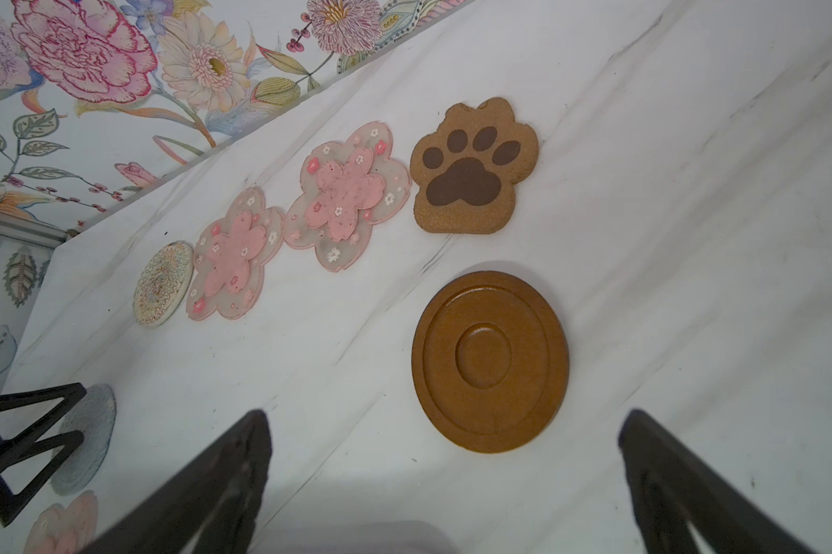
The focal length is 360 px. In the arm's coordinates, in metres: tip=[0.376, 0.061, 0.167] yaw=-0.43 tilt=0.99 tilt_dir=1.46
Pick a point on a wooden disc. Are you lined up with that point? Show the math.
Wooden disc: pixel (491, 362)
Where the gripper would land if it went straight down: (542, 419)
Gap right in the image ≈ -0.031 m
Gap up in the image ≈ 0.033 m
Image right, in the arm's axes = (cos(yaw), sin(yaw)) = (cos(-0.43), sin(-0.43)) = (0.909, -0.417)
Image up, in the arm's axes = (-sin(yaw), cos(yaw)) = (0.417, 0.909)
Move = gap right * image right + gap up * image up = -0.031 * (0.909, -0.417) + 0.033 * (0.417, 0.909) = (-0.014, 0.043) m
Target = tip + move = (0.376, 0.061) + (-0.014, 0.043) = (0.362, 0.104) m
Distance to move = sqrt((-0.014)^2 + 0.043^2) = 0.045 m
Lined up (within 0.02 m)? 0.045 >= 0.02, so no
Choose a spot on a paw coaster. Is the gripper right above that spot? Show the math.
Paw coaster: pixel (472, 166)
Where the gripper would land if it went straight down: (542, 419)
Gap right in the image ≈ -0.035 m
Gap up in the image ≈ 0.182 m
Image right, in the arm's axes = (cos(yaw), sin(yaw)) = (cos(-0.43), sin(-0.43)) = (0.909, -0.417)
Image up, in the arm's axes = (-sin(yaw), cos(yaw)) = (0.417, 0.909)
Move = gap right * image right + gap up * image up = -0.035 * (0.909, -0.417) + 0.182 * (0.417, 0.909) = (0.044, 0.180) m
Target = tip + move = (0.376, 0.061) + (0.044, 0.180) = (0.420, 0.241) m
Distance to move = sqrt(0.044^2 + 0.180^2) = 0.185 m
Lined up (within 0.02 m)? 0.185 >= 0.02, so no
